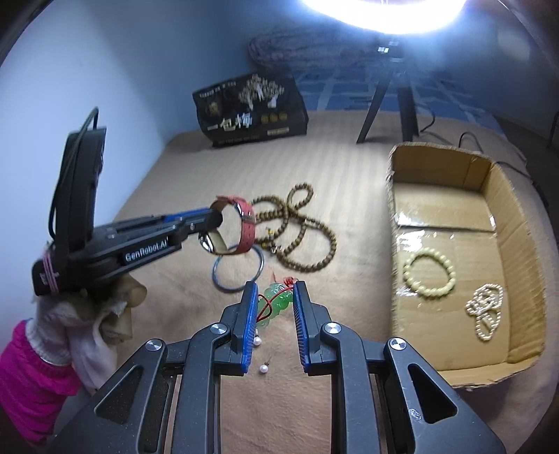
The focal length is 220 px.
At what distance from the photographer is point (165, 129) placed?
0.580 m

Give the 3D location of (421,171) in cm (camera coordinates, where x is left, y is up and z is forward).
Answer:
(-20.0, 8.2, 23.5)

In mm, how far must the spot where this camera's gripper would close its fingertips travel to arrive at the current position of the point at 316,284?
105

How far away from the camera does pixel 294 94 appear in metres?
0.349

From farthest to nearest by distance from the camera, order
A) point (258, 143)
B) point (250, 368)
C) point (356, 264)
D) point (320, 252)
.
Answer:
point (258, 143) > point (320, 252) > point (356, 264) > point (250, 368)

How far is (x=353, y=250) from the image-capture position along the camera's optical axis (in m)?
0.233

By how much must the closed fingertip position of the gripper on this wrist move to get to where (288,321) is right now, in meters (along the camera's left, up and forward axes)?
(-0.013, -0.056, 0.078)

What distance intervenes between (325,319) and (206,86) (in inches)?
35.47

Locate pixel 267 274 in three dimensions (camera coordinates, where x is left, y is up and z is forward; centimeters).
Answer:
(0.9, -5.0, 24.8)

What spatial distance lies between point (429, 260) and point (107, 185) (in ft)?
2.268

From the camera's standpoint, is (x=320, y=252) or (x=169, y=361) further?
(x=320, y=252)

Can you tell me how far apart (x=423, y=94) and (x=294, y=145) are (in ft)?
1.618

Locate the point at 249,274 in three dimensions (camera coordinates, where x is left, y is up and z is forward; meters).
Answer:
(0.031, -0.051, 0.256)

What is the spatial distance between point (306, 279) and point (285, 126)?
316 millimetres

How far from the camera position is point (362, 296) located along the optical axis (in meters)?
0.198

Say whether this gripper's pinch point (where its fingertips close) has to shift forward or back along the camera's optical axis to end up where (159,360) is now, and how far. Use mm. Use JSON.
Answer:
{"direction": "back", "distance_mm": 75}

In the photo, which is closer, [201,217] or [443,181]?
[201,217]

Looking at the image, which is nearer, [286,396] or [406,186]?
[286,396]

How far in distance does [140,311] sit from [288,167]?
341 mm

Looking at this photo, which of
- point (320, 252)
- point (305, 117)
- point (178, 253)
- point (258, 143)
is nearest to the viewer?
point (320, 252)

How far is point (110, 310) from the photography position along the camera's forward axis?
118 millimetres

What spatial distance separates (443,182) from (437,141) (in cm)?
13.5

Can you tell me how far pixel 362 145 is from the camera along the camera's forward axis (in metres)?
0.339

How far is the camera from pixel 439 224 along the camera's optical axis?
0.203 m

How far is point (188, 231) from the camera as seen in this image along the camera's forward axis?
6.53 inches

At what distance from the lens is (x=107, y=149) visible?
0.420 meters

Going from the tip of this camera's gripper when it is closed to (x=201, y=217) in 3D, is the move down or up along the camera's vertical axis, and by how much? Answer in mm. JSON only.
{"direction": "up", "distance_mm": 50}
